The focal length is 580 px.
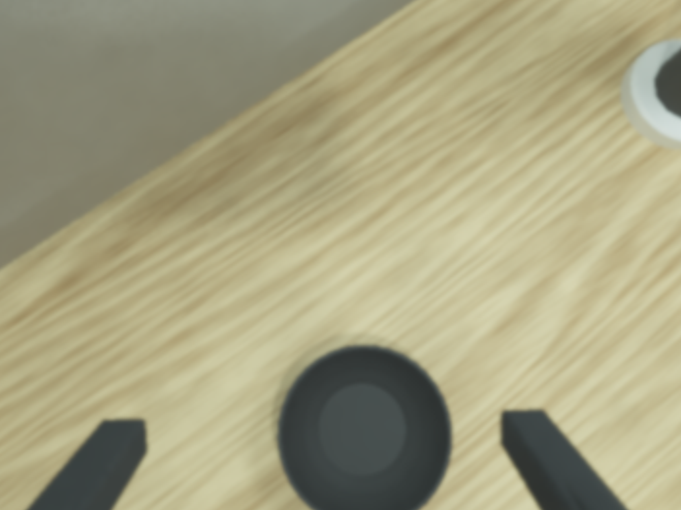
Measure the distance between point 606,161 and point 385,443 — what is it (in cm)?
28.3

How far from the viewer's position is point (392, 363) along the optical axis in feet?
1.357

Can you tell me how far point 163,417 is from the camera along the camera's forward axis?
0.424 m

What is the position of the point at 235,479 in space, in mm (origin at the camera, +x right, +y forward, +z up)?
(-75, 418, -160)

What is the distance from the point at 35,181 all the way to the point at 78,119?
0.133 metres

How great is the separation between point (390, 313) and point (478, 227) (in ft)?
0.318

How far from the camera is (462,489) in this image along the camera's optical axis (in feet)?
1.382

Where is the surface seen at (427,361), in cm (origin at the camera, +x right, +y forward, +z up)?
(6.5, 43.7, -7.9)

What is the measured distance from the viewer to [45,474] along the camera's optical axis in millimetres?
415

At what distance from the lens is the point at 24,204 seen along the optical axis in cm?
86.6

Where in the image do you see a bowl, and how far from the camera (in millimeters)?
(365,437), 422 millimeters

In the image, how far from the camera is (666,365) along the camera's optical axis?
441 mm

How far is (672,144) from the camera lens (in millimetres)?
466

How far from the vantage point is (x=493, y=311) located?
44.5 centimetres
